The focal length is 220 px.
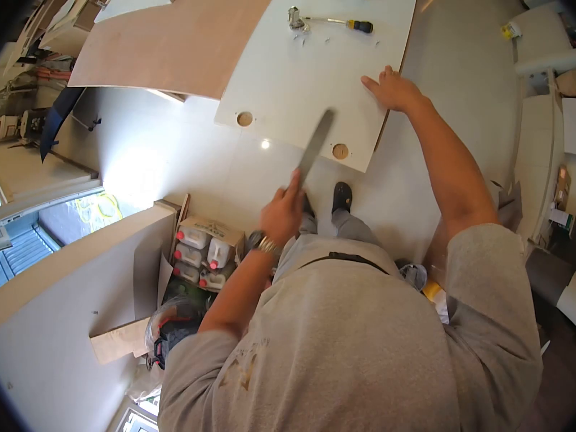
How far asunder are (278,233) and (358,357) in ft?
0.962

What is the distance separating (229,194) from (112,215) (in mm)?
1131

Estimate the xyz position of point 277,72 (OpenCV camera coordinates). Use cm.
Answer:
(-2.7, -31.5, 41.4)

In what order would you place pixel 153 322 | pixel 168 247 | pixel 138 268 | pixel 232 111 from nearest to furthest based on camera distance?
pixel 232 111 → pixel 153 322 → pixel 138 268 → pixel 168 247

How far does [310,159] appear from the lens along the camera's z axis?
456 millimetres

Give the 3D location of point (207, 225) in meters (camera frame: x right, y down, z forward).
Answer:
(-0.454, 0.054, 1.193)

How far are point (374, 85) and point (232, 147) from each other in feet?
3.139

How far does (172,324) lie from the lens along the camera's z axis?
0.957 metres

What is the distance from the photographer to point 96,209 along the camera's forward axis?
144.2 centimetres

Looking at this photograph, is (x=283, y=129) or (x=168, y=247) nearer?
(x=283, y=129)

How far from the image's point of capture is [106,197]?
1378 millimetres

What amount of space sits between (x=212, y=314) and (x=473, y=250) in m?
0.418

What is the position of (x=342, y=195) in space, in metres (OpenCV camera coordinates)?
(0.301, -0.111, 1.204)

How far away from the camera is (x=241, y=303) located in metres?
0.383

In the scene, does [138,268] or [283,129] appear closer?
[283,129]

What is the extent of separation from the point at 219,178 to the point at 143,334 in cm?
97.9

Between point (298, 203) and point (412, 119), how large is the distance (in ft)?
0.923

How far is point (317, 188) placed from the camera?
126.5cm

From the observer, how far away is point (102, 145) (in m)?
1.269

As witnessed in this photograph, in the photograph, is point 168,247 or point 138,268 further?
point 168,247

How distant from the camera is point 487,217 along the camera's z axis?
0.190 meters

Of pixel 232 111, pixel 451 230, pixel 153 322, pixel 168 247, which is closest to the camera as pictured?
pixel 451 230

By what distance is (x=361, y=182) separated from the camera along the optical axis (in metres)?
1.240
